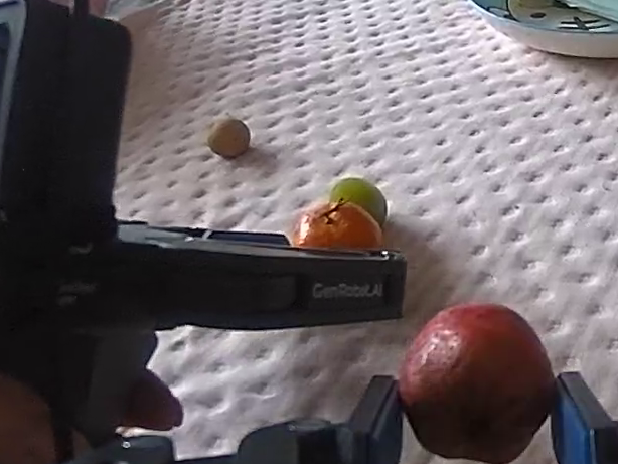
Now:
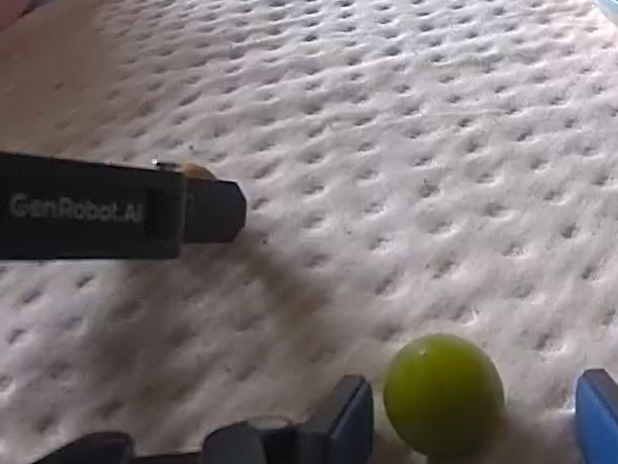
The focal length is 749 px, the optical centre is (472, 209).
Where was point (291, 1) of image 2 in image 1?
[285, 20]
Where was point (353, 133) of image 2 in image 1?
[326, 100]
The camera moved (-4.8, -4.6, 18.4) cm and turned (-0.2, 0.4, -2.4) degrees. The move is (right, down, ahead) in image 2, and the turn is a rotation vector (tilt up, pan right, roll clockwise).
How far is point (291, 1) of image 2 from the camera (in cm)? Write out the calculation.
Same point in image 1: (285, 20)
Lens distortion: too large to triangulate
Estimated depth ≈ 40.9 cm
